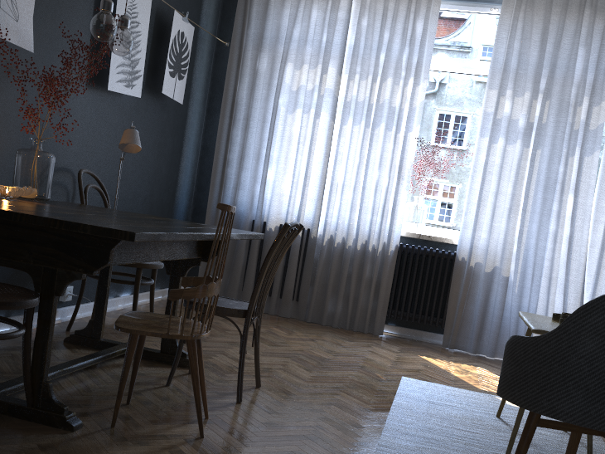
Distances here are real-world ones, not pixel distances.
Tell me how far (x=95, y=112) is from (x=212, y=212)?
5.93ft

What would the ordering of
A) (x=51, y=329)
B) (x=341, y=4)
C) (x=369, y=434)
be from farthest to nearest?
(x=341, y=4) > (x=369, y=434) > (x=51, y=329)

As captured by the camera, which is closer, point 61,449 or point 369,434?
point 61,449

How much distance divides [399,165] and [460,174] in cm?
62

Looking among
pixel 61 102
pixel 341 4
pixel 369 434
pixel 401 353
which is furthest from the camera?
pixel 341 4

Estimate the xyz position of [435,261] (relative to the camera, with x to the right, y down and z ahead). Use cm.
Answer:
(102, 27, 572)

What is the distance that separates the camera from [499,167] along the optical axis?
5624 mm

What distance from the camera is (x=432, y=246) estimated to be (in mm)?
5883

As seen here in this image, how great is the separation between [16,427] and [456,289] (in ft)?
12.9

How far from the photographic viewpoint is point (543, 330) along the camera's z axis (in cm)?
297

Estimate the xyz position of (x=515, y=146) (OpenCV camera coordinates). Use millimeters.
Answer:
(1576, -590, 5596)

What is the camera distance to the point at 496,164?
5632 mm

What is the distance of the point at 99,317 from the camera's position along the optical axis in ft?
12.3

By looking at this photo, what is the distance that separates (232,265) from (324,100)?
152 centimetres

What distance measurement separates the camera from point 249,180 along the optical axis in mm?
5993

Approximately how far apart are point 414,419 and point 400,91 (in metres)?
3.08

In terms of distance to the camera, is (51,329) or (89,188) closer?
(51,329)

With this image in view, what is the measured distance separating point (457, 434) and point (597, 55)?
11.3 feet

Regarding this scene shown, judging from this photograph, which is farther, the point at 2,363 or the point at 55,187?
the point at 55,187

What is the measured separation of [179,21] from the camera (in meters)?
5.18

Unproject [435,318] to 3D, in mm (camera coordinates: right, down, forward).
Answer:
(1034, 713, 5763)

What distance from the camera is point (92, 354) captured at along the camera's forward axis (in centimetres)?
335

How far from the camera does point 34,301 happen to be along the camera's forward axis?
2.35m
